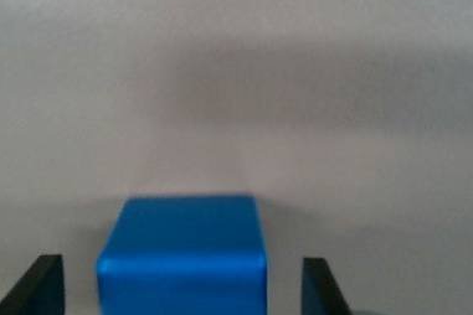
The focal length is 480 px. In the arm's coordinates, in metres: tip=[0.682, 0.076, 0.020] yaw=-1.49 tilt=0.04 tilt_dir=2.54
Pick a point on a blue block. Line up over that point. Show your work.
Blue block: pixel (181, 299)
Where the gripper would land: (187, 275)
Error right in the picture ≈ 0.000 m
Error up in the picture ≈ 0.005 m (as if seen from straight overhead; perspective puts the point's pixel below the landing spot)
Picture right, in the arm's axes = (cos(yaw), sin(yaw)) = (cos(-1.49), sin(-1.49)) = (0.081, -0.997)
Picture up, in the arm's axes = (-sin(yaw), cos(yaw)) = (0.997, 0.081)
Move = error right × picture right + error up × picture up = 0.000 × (0.081, -0.997) + 0.005 × (0.997, 0.081) = (0.005, 0.000) m
Target = tip + move = (0.682, 0.076) + (0.005, 0.000) = (0.687, 0.076) m
Length of the move = √(0.005² + 0.000²) = 0.005 m
Lined up to begin with (within 0.02 m)? 0.005 < 0.02, so yes
